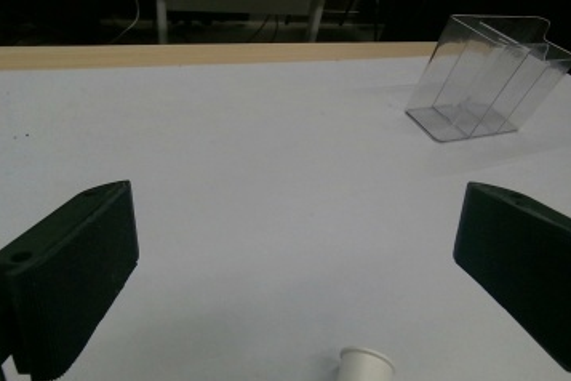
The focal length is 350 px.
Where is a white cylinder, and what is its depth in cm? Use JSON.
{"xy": [367, 367], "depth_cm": 15.7}
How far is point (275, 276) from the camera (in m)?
0.21
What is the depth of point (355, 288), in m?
0.21
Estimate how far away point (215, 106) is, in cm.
33.0
